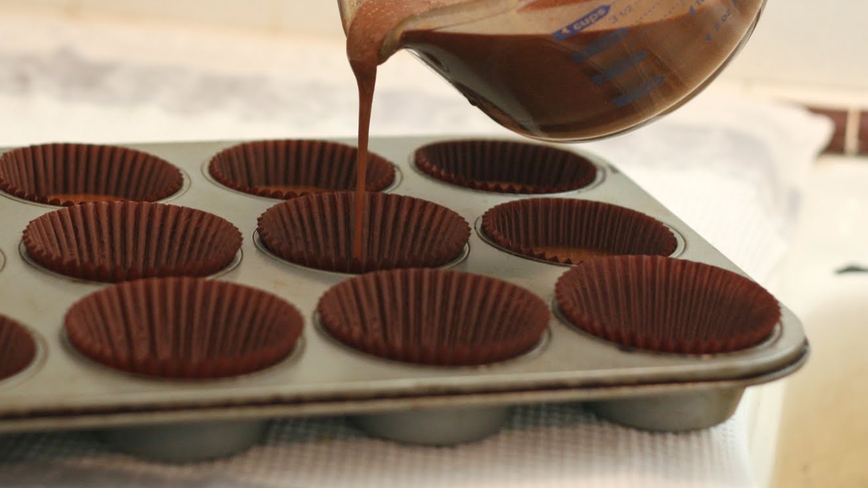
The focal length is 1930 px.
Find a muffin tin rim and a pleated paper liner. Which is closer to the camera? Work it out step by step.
Muffin tin rim: pixel (178, 380), depth: about 53.4 cm
Pleated paper liner: pixel (183, 329), depth: about 58.8 cm
Comparison: 53.4 < 58.8
Answer: muffin tin rim
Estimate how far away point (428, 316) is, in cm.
60.4
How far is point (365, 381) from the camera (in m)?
0.54
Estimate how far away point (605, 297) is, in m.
0.62
